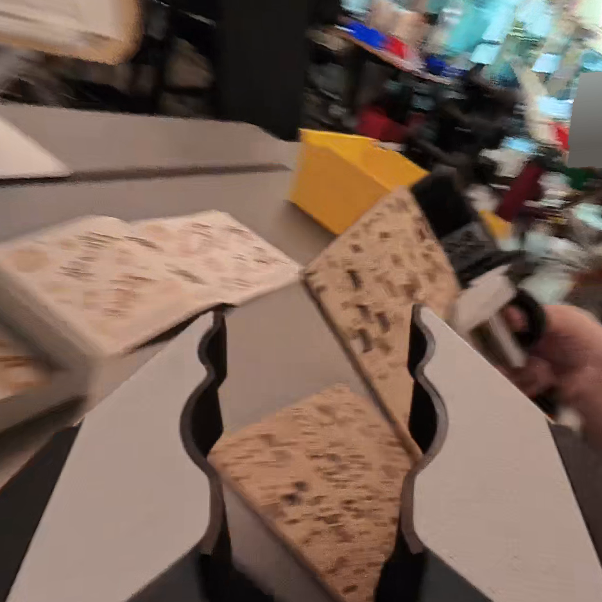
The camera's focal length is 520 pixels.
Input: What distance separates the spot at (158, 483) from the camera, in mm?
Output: 79 mm
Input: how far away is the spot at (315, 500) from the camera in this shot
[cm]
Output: 33.6 cm
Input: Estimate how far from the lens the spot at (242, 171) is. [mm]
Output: 820 mm
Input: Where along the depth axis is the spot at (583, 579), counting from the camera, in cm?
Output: 6.1 cm
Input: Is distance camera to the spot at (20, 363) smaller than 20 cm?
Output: no
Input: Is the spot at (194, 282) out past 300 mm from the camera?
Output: yes
